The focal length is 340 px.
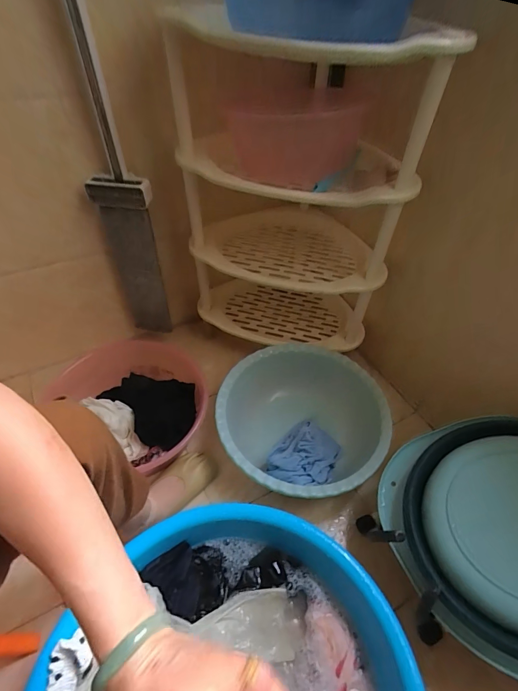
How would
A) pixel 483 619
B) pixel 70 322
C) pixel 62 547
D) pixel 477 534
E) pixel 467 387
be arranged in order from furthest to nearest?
pixel 70 322
pixel 467 387
pixel 477 534
pixel 483 619
pixel 62 547

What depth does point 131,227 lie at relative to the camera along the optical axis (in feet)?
2.498

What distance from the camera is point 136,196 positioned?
2.303 feet

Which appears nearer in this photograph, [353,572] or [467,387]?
[353,572]

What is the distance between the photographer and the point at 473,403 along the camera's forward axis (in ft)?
2.507

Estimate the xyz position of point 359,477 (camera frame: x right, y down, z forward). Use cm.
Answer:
(19.5, 25.7, 64.8)

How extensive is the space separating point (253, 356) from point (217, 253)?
0.851 feet

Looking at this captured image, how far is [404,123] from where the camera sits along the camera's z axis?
757 millimetres

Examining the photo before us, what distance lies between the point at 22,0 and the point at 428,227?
0.768 metres

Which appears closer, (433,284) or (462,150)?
(462,150)

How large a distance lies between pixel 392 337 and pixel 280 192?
1.597 feet

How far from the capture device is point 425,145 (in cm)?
59.0

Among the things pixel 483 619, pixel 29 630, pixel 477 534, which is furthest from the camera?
pixel 29 630

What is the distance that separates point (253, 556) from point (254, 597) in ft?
0.196

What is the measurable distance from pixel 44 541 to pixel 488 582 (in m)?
0.557

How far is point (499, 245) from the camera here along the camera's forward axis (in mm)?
663

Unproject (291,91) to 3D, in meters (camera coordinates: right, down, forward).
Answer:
(0.062, -0.481, 0.694)

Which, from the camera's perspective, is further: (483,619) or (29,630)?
(29,630)

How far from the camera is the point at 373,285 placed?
0.774 meters

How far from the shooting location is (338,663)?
1.548ft

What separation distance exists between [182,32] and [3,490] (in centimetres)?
58.6

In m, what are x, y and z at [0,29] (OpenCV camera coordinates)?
(-0.384, -0.467, 0.555)

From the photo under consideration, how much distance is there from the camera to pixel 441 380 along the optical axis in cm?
82.7
